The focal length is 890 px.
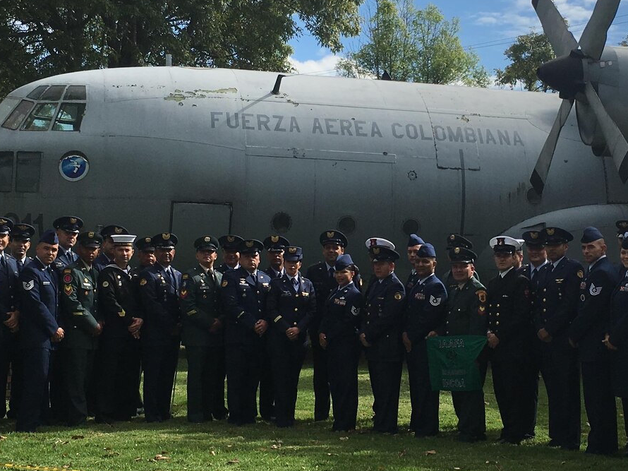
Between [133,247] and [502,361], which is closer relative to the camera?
[502,361]

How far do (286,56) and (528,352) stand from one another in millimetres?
18950

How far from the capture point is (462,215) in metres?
13.9

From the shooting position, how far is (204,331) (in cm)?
966

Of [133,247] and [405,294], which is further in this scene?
[133,247]

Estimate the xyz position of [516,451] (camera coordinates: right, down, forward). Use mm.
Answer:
(1848, 1965, 8126)

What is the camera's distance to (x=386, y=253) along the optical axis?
9657mm

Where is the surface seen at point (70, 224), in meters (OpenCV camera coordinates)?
(-2.61, -0.12, 9.75)

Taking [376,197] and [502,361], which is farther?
[376,197]

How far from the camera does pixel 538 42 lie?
144ft

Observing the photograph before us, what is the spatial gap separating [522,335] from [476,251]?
5.45m

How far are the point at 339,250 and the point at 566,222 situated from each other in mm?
4702

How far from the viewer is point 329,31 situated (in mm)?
26105

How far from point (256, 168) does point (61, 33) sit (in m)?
11.8

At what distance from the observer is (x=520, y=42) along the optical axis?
44.8 meters

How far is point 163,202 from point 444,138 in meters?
4.57

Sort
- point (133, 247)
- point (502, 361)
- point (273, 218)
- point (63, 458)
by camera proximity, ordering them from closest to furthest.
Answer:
point (63, 458), point (502, 361), point (133, 247), point (273, 218)

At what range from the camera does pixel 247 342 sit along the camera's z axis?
9651mm

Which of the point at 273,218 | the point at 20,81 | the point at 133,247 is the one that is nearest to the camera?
the point at 133,247

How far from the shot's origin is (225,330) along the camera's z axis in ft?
31.7

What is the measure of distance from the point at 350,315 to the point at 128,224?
180 inches

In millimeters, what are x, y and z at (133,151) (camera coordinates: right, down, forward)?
(-2554, -1203, 12808)

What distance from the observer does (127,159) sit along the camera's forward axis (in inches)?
503
